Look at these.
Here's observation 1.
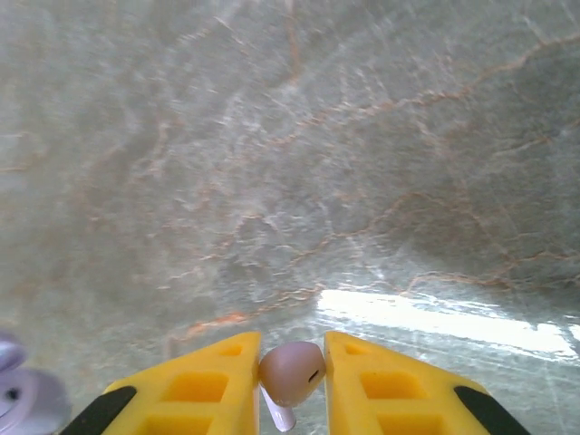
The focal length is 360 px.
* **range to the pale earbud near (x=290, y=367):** 81 millimeters
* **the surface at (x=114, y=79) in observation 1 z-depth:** 179 millimeters
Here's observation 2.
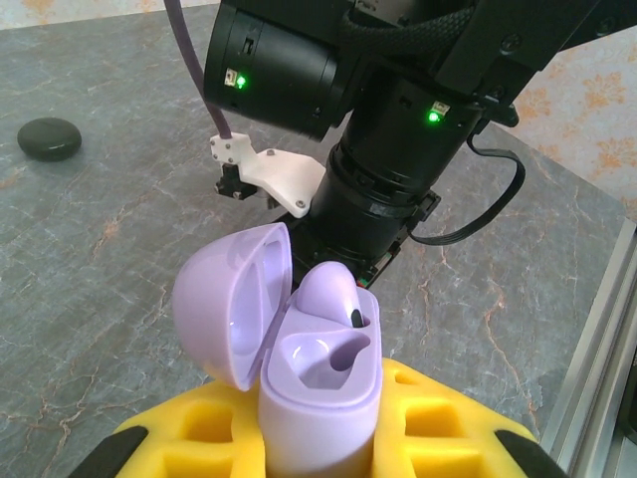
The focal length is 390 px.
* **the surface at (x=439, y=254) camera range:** 400 millimeters
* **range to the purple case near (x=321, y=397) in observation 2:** 58 millimeters
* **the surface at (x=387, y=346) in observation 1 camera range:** 127 millimeters
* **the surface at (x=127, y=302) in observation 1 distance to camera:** 232 millimeters
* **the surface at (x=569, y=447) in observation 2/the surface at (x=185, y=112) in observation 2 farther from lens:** The surface at (x=185, y=112) in observation 2
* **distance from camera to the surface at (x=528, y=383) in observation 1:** 103 millimeters
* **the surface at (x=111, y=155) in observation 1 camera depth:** 198 millimeters
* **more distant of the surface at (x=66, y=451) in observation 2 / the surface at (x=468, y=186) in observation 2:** The surface at (x=468, y=186) in observation 2
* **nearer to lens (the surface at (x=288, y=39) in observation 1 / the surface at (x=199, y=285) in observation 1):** The surface at (x=288, y=39) in observation 1
